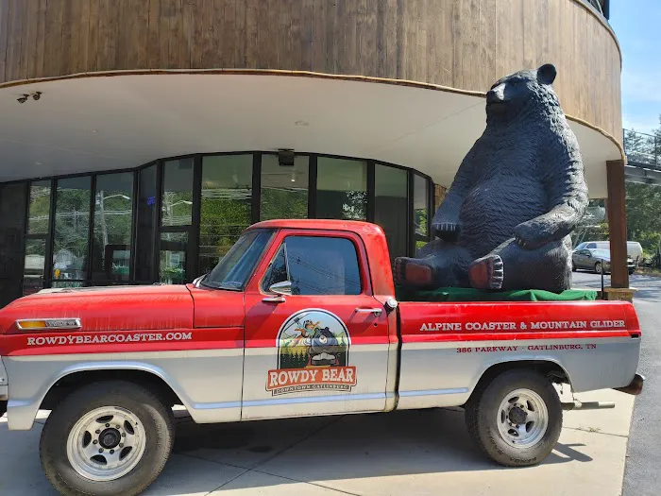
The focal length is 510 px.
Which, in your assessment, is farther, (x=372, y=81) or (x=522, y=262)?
(x=372, y=81)

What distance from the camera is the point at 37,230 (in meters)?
12.9

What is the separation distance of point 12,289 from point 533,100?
44.0 ft

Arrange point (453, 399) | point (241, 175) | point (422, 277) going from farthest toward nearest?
point (241, 175) → point (422, 277) → point (453, 399)

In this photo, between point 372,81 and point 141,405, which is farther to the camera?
point 372,81

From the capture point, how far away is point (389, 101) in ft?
22.5

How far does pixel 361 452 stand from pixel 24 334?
2.69 m

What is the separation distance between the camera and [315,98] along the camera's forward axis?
6.73 meters

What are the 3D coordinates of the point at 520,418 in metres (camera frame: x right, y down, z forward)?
(1.51, 1.35, 4.07)

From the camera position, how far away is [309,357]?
3.55m

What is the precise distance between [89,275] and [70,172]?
2480mm

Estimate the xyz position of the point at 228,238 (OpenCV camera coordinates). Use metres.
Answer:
(-1.97, -0.18, 9.81)

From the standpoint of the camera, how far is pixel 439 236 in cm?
501

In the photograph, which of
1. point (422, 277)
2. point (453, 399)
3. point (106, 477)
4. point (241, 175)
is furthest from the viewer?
point (241, 175)

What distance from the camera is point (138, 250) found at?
1109 cm

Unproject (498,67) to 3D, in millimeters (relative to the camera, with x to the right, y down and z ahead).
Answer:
(2230, -2400, 6801)

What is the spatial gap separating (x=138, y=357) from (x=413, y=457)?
7.64ft

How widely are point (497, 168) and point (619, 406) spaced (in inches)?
127

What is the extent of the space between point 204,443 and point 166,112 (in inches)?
189

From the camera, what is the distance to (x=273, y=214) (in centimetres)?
986

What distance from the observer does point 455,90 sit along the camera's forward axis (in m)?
6.44

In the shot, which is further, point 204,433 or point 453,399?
point 204,433

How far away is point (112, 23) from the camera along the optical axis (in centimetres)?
604
